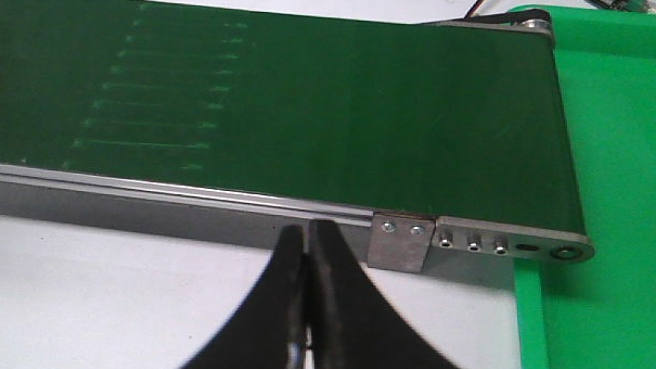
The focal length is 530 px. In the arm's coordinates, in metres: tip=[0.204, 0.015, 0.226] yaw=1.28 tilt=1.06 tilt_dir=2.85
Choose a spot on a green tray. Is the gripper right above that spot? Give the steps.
Green tray: pixel (602, 198)
Where the gripper would land: below the picture
Offset right in the picture ≈ 0.192 m
Offset up in the picture ≈ 0.139 m
Picture right, in the arm's axes = (cos(yaw), sin(yaw)) = (cos(1.28), sin(1.28)) = (0.287, 0.958)
Picture up, in the arm's axes = (-sin(yaw), cos(yaw)) = (-0.958, 0.287)
Move = offset right × picture right + offset up × picture up = 0.192 × (0.287, 0.958) + 0.139 × (-0.958, 0.287) = (-0.078, 0.224) m
Goal = tip + move = (0.204, 0.015) + (-0.078, 0.224) = (0.126, 0.239) m
Distance to move = √((-0.078)² + 0.224²) = 0.237 m
Lined up (within 0.02 m)? 0.237 ≥ 0.02, so no
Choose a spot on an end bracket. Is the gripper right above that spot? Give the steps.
End bracket: pixel (401, 243)
Where the gripper would land: below the picture
Offset right in the picture ≈ 0.048 m
Offset up in the picture ≈ 0.090 m
Picture right, in the arm's axes = (cos(yaw), sin(yaw)) = (cos(1.28), sin(1.28)) = (0.287, 0.958)
Picture up, in the arm's axes = (-sin(yaw), cos(yaw)) = (-0.958, 0.287)
Move = offset right × picture right + offset up × picture up = 0.048 × (0.287, 0.958) + 0.090 × (-0.958, 0.287) = (-0.072, 0.072) m
Goal = tip + move = (0.204, 0.015) + (-0.072, 0.072) = (0.132, 0.087) m
Distance to move = √((-0.072)² + 0.072²) = 0.102 m
Lined up (within 0.02 m)? 0.102 ≥ 0.02, so no
